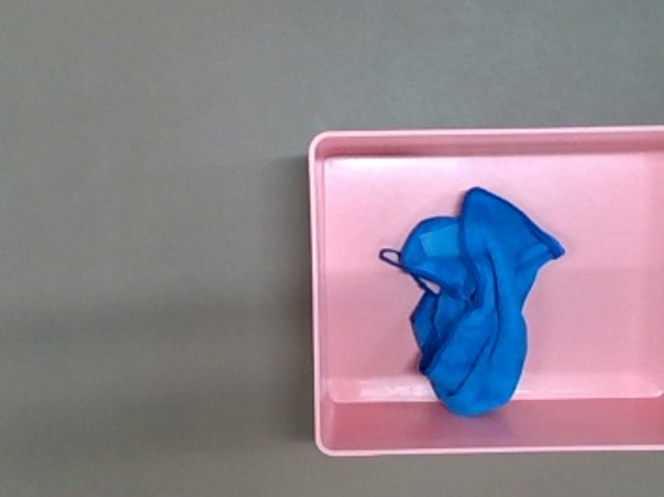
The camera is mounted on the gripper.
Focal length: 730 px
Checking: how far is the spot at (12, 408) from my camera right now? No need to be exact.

634 millimetres

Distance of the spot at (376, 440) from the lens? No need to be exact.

573 millimetres

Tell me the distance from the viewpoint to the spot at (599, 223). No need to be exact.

623 millimetres

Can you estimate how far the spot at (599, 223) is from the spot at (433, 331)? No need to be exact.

168 millimetres

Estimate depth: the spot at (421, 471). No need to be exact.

644 millimetres

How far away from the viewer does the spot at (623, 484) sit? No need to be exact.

646 millimetres

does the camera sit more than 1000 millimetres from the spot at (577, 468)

No

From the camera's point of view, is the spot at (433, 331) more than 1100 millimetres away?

No

